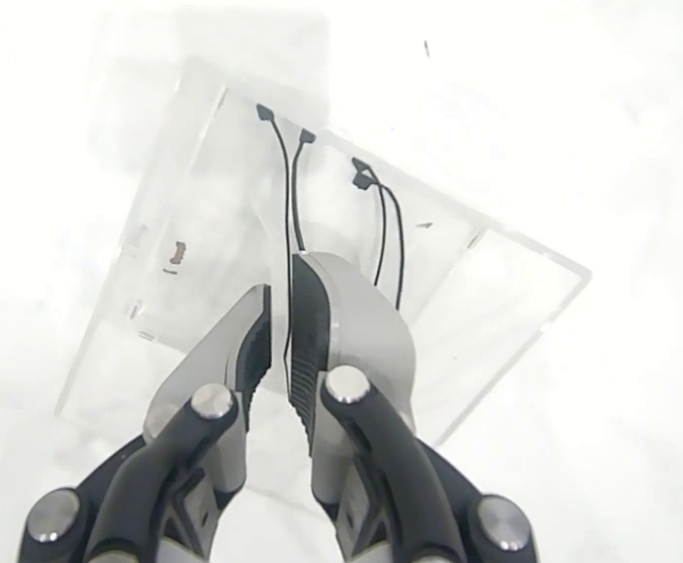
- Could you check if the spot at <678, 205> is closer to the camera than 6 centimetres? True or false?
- false
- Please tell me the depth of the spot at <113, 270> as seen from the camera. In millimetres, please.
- 129 millimetres
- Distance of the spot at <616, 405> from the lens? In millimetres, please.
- 171 millimetres
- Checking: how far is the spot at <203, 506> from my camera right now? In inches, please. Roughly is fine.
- 3 inches
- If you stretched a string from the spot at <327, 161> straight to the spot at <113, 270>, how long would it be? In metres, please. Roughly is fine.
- 0.08 metres
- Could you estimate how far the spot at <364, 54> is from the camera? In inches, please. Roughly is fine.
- 4 inches
